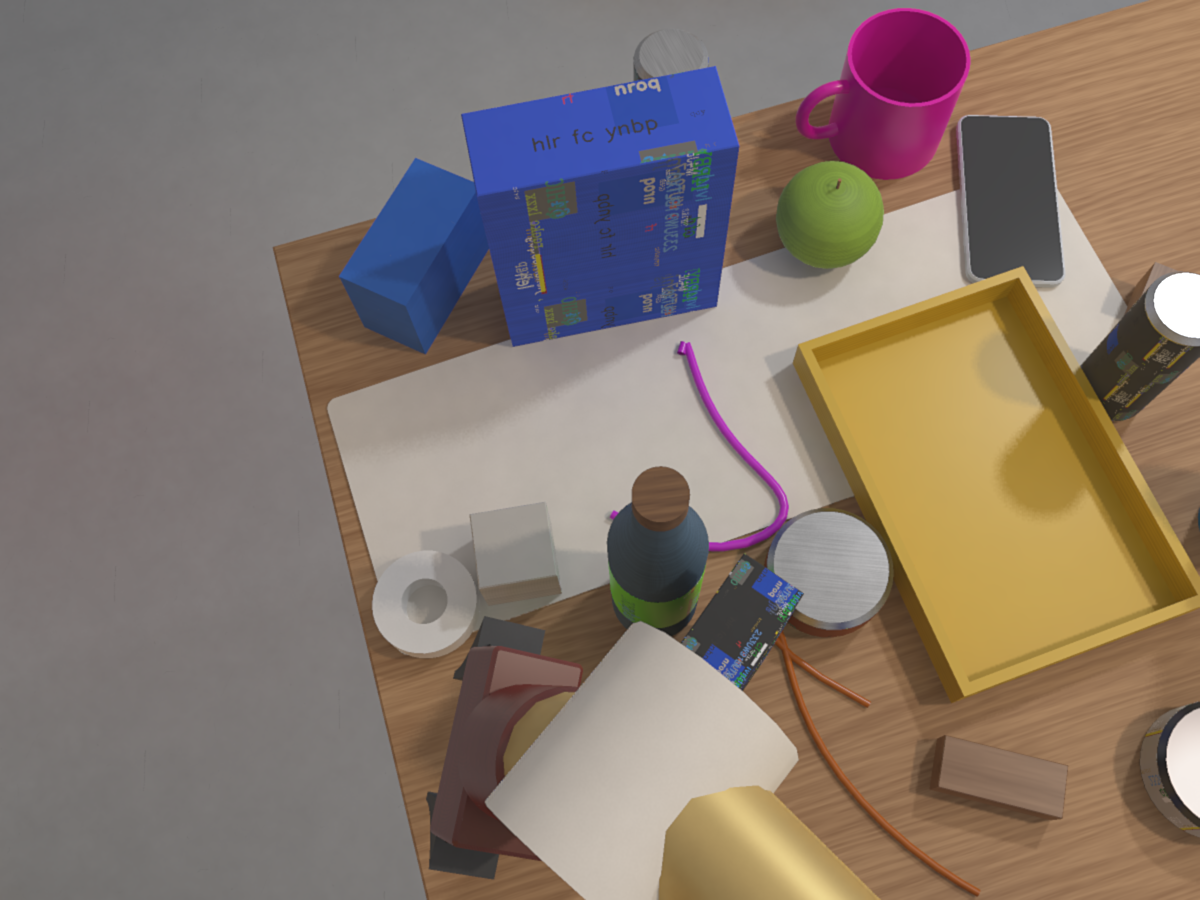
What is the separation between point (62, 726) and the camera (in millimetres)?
1624

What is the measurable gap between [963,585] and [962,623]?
0.027 meters

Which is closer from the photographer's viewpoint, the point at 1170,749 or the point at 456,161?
the point at 1170,749

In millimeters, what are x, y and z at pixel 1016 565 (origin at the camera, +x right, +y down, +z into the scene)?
(291, 81, 784)

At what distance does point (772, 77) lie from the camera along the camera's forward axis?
6.504 ft

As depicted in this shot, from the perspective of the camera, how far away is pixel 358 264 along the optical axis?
800 millimetres

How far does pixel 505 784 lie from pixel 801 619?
0.417m

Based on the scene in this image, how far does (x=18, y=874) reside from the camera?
1.555m

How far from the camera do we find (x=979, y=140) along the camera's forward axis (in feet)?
2.956

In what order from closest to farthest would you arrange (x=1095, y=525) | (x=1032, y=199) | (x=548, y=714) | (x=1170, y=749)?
(x=548, y=714) → (x=1170, y=749) → (x=1095, y=525) → (x=1032, y=199)

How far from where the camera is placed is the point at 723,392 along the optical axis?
0.840 meters

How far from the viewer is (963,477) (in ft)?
2.650

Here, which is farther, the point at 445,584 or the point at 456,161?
the point at 456,161

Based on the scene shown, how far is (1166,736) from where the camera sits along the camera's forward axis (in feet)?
2.342

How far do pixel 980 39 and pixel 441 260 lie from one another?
154.2 centimetres

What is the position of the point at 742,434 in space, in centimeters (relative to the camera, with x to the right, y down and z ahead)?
(10.5, -1.1, 82.8)

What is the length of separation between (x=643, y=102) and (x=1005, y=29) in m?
1.584
